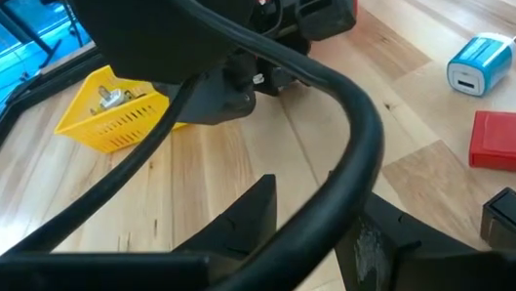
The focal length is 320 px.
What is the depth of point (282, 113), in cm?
29.6
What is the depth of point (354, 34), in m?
0.337
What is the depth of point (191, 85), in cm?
13.8
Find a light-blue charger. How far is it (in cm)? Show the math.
Position in the image: (480, 65)
Edges: (466, 44), (501, 78)
Size in the image = √((501 − 466)² + (78 − 44)²) = 49 px
True size ≈ 3.3 cm
Depth = focal length × true size / size in the image = 320 × 3.3 / 49 = 21.6 cm
